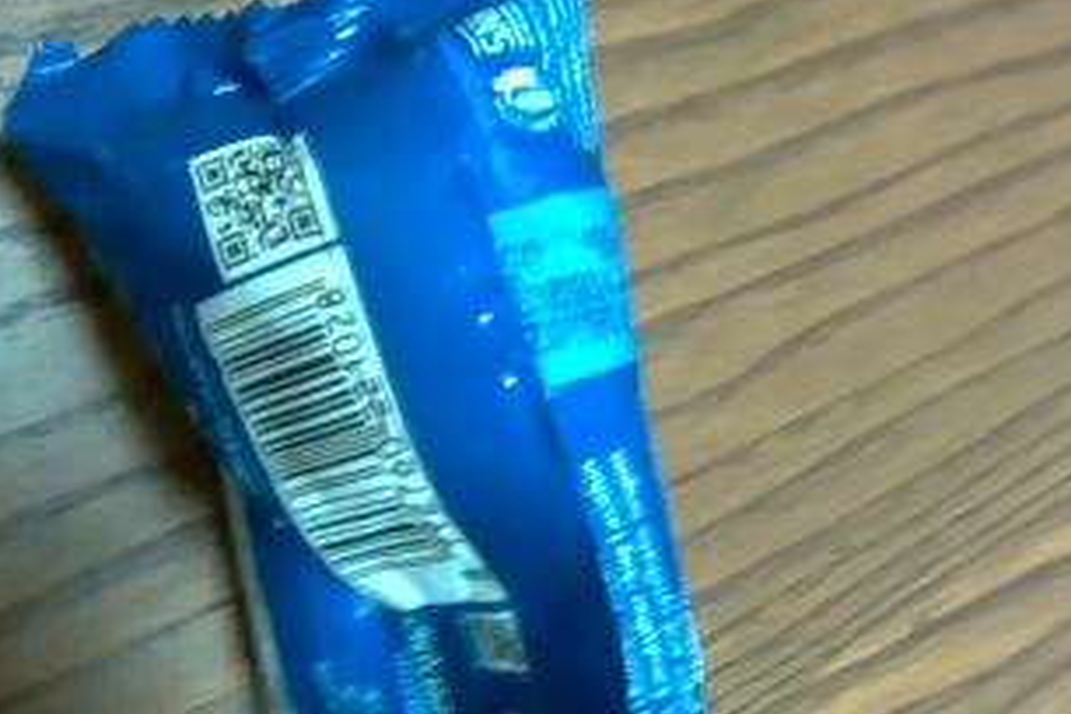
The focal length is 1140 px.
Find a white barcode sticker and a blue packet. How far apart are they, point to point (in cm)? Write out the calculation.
White barcode sticker: at (278, 323), depth: about 10.3 cm
Blue packet: at (320, 159), depth: about 9.9 cm
Difference in the image plane: about 1.5 cm
Depth difference = 10.3 - 9.9 = 0.4 cm
Total distance = sqrt(difference in the image plane^2 + depth difference^2) = sqrt(1.5^2 + 0.4^2) = 1.6 cm
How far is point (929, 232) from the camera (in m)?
0.20
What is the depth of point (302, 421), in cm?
10.5
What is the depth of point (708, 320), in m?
0.17
